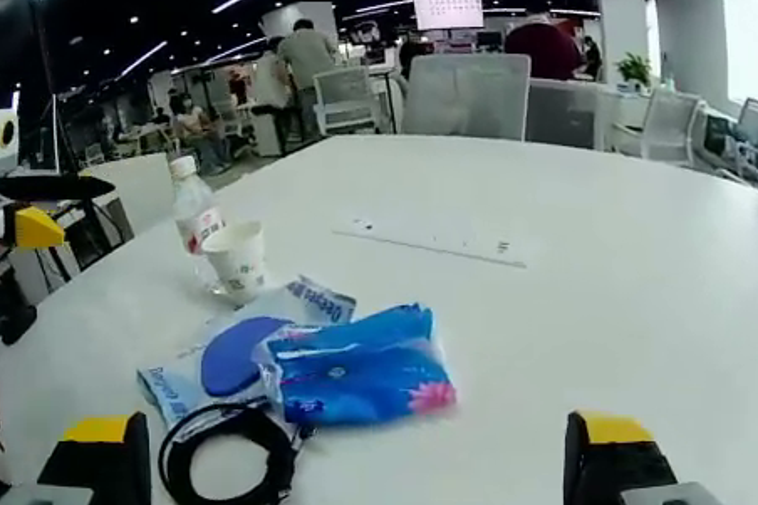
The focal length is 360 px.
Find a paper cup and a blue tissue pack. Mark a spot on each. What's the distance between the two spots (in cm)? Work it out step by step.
Paper cup: at (235, 252), depth ≈ 38.7 cm
Blue tissue pack: at (373, 369), depth ≈ 27.0 cm
Offset across the image ≈ 17.3 cm
Depth offset = 38.7 - 27.0 = 11.7 cm
Distance = sqrt(offset across the image^2 + depth offset^2) = sqrt(17.3^2 + 11.7^2) = 20.9 cm
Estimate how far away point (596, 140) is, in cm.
100.4
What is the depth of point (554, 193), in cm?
54.3
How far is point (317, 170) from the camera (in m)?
0.846
